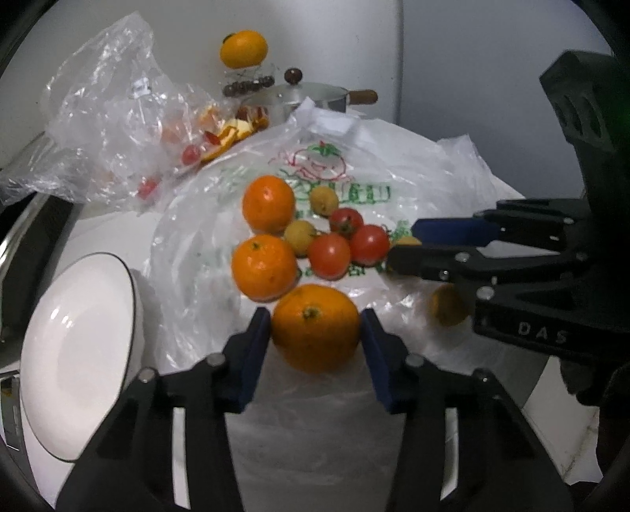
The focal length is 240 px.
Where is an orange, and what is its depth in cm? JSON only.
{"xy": [315, 319], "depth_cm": 10.1}
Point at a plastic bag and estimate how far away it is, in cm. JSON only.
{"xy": [125, 132], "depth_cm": 19.9}
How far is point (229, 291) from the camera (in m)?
0.158
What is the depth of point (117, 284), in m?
0.138
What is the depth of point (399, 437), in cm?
8.9
